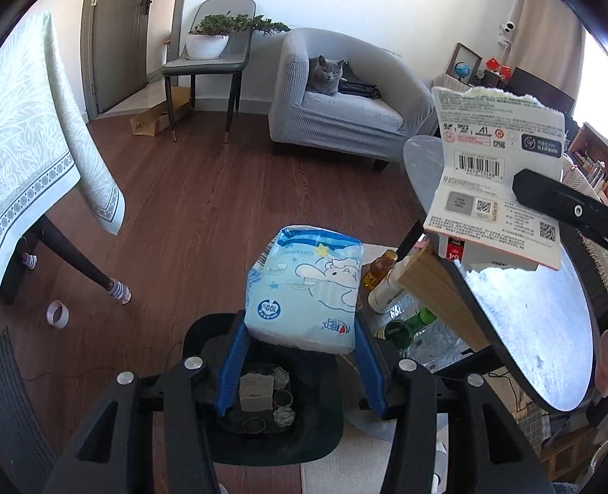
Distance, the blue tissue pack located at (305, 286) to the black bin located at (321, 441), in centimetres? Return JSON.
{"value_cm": 32}
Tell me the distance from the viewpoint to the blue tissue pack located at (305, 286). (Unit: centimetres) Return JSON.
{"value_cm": 12}
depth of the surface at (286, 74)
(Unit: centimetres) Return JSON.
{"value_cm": 77}
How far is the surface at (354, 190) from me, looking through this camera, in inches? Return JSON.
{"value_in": 43}
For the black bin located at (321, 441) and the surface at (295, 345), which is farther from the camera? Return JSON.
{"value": "black bin located at (321, 441)"}
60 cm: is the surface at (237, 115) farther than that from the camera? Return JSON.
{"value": true}
